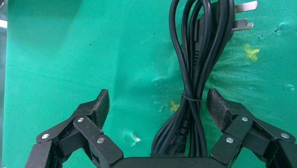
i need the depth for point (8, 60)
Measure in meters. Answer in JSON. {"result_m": 0.301}
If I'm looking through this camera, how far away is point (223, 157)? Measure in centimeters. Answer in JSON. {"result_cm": 7.2}
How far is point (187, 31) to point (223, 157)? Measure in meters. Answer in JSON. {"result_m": 0.114}
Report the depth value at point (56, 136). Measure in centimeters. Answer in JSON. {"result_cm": 9.2}
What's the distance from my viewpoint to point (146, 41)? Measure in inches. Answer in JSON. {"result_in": 7.3}
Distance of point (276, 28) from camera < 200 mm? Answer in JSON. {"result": true}
